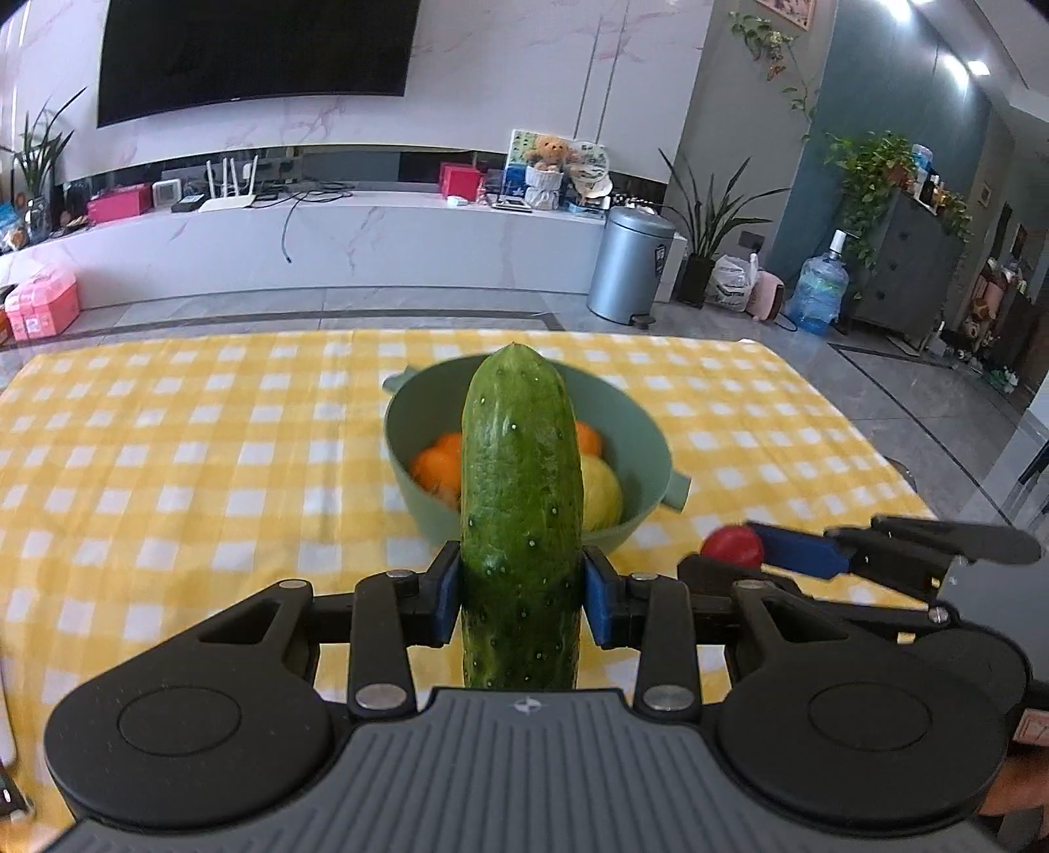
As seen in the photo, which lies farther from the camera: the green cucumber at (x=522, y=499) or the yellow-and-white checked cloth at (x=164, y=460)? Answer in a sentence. Depth comparison of the green cucumber at (x=522, y=499) and the yellow-and-white checked cloth at (x=164, y=460): the farther is the yellow-and-white checked cloth.
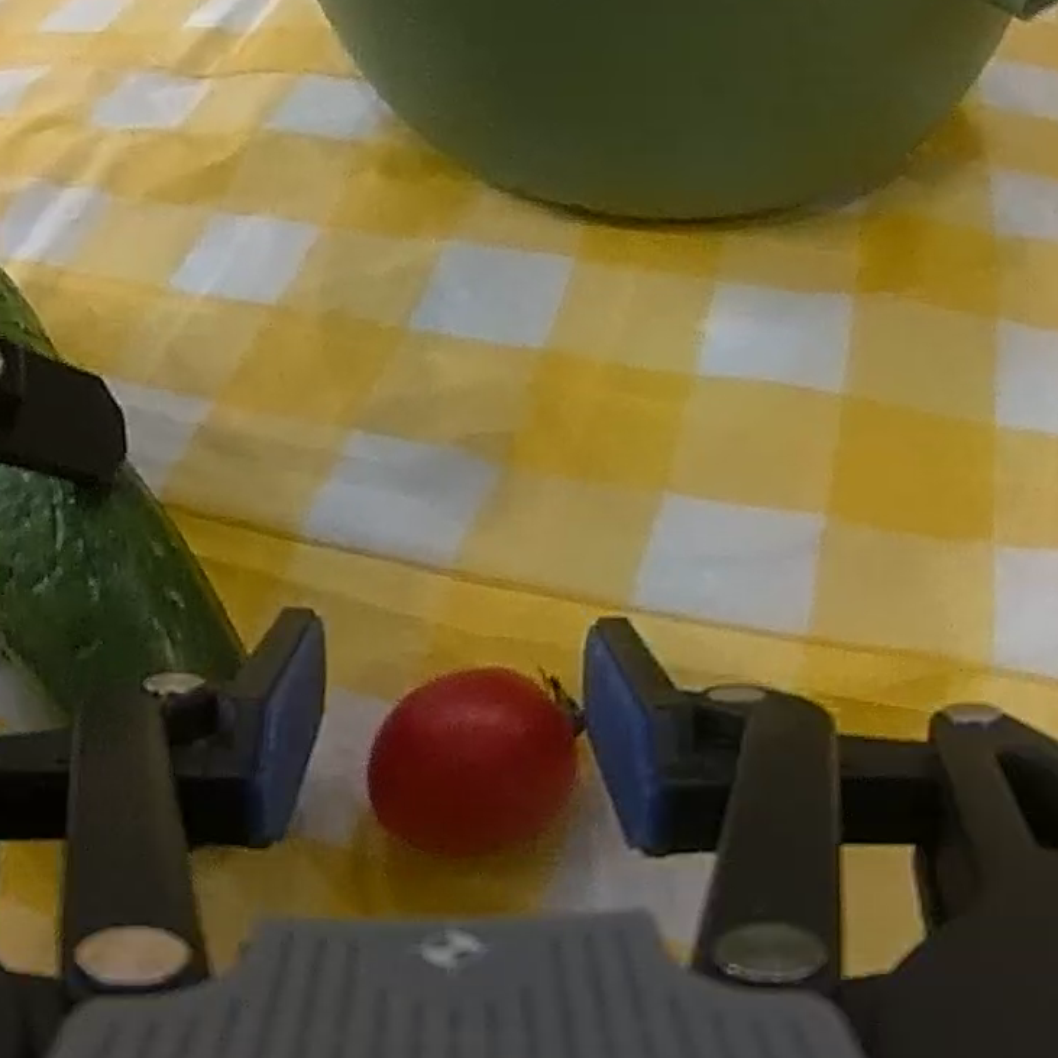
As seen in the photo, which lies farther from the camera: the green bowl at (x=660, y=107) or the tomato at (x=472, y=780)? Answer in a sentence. Depth comparison of the green bowl at (x=660, y=107) and the tomato at (x=472, y=780): the farther is the green bowl.
